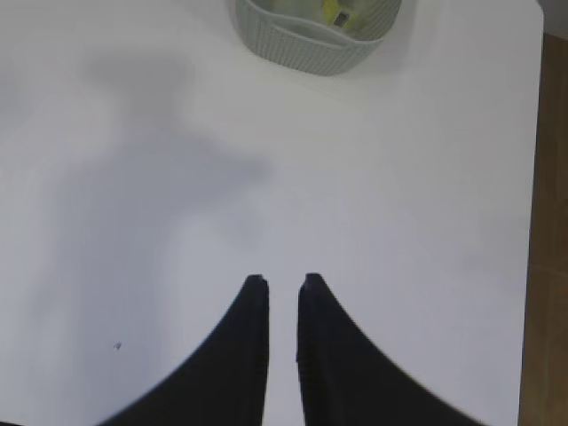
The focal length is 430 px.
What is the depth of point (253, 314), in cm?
9.2
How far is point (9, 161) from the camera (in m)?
0.395
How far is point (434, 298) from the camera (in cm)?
44.2
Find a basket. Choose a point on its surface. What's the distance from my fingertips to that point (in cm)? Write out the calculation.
Where the fingertips would meet: at (282, 287), depth ≈ 12.1 cm
Basket: at (304, 43), depth ≈ 39.3 cm
Ahead = object depth − fingertip depth = 39.3 − 12.1 = 27.2 cm
Right of the fingertips ≈ 1.8 cm
Down from the fingertips ≈ -16.2 cm
Total distance = √(ahead² + right² + down²) = √(27.2² + 1.8² + (-16.2)²) = 31.7 cm
